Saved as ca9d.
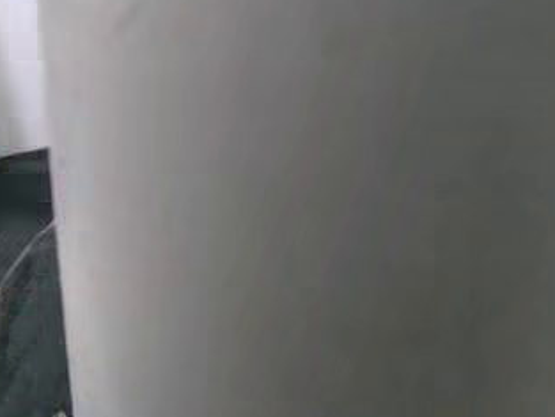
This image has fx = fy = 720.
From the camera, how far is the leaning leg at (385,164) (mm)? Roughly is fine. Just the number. 47
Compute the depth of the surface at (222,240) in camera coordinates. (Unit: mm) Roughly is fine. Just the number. 51
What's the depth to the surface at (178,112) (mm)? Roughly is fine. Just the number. 48
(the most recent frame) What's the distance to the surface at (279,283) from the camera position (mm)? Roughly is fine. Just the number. 52
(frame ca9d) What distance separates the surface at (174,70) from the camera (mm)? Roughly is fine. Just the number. 47
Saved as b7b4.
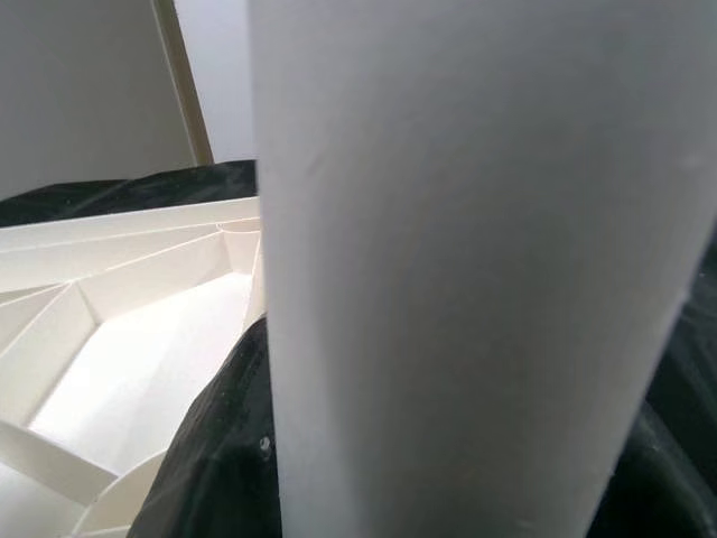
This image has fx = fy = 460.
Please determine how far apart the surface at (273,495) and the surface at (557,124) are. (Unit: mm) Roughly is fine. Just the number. 57
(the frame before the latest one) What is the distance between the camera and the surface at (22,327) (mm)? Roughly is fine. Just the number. 64
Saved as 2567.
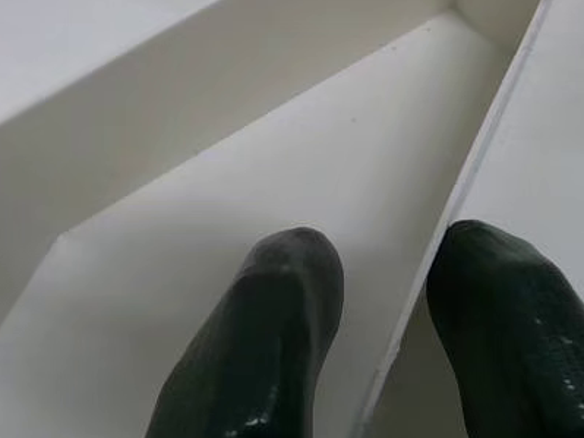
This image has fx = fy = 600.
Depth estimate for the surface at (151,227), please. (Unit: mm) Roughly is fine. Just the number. 129
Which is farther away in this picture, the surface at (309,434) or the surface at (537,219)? surface at (537,219)
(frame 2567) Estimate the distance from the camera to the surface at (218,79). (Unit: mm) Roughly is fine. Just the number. 124
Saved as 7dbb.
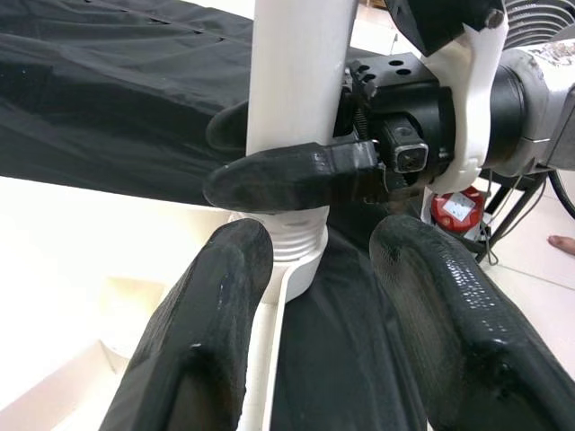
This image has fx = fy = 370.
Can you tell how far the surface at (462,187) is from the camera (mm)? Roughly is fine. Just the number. 153
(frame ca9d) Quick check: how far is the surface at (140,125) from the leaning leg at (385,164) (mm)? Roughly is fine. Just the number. 17
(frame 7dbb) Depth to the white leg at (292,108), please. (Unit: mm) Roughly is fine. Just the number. 142
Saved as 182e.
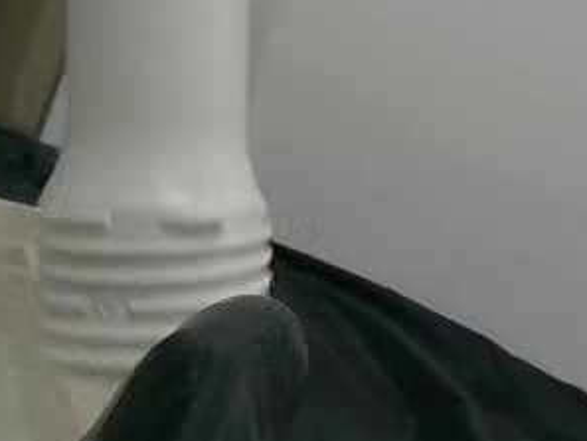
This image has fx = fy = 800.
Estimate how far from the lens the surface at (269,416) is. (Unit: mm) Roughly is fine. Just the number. 83
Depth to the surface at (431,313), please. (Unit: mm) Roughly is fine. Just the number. 629
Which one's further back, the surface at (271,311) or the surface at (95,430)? surface at (271,311)
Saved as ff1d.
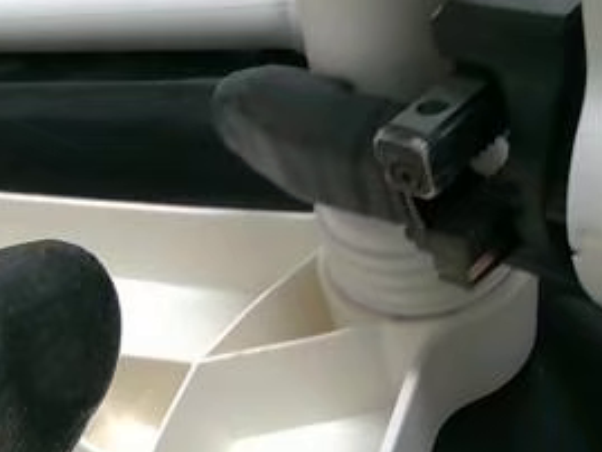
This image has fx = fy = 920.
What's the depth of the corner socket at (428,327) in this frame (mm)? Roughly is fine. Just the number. 210
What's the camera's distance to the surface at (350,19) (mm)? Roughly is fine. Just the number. 161
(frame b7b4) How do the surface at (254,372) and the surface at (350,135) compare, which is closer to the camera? surface at (350,135)
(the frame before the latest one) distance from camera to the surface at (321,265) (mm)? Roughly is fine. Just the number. 631
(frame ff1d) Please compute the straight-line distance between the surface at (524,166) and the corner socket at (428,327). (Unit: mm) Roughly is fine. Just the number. 70
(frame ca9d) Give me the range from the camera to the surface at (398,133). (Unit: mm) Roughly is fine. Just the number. 46
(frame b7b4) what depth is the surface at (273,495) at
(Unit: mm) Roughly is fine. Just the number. 62
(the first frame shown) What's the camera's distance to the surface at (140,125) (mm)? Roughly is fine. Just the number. 50
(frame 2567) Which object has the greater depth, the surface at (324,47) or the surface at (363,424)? surface at (324,47)
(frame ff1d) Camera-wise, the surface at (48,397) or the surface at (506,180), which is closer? surface at (48,397)
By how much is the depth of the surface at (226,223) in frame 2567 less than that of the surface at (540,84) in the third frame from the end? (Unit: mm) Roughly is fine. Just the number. 20
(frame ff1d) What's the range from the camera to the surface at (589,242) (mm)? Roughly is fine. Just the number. 138
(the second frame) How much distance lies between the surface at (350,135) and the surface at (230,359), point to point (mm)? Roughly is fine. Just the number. 42
